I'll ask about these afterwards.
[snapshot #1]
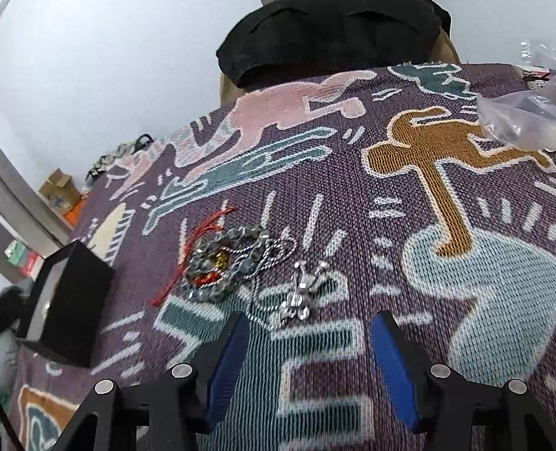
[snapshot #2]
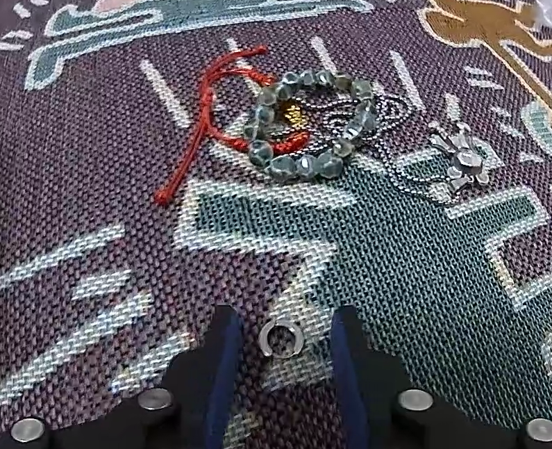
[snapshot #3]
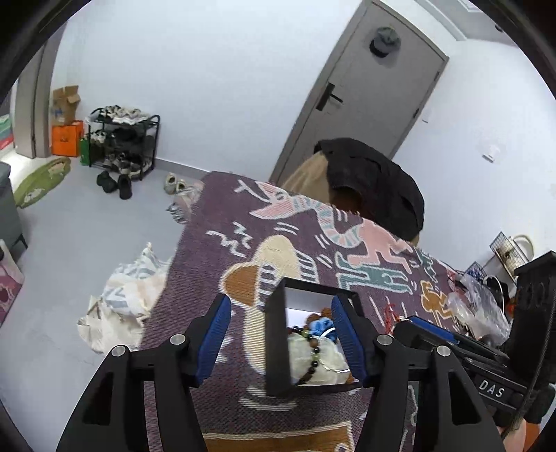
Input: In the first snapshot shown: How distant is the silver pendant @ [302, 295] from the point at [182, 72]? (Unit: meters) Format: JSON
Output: {"value_m": 1.717}
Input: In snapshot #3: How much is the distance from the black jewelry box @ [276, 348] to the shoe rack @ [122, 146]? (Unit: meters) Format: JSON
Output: {"value_m": 1.735}
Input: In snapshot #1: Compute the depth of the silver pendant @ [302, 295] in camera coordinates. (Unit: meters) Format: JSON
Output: {"value_m": 0.156}
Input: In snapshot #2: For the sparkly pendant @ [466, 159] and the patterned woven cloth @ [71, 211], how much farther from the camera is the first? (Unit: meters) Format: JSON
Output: {"value_m": 0.031}
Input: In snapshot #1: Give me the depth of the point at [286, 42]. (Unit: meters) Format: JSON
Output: {"value_m": 0.464}
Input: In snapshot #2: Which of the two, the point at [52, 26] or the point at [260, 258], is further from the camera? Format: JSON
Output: {"value": "point at [52, 26]"}
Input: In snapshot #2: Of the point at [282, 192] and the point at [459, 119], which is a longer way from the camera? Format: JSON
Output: {"value": "point at [459, 119]"}
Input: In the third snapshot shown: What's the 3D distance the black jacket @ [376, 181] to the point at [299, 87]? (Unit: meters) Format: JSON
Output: {"value_m": 1.084}
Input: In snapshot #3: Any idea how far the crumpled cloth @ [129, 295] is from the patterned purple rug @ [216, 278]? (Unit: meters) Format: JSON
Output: {"value_m": 0.218}
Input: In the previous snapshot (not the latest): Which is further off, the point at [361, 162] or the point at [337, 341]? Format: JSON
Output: {"value": "point at [361, 162]"}
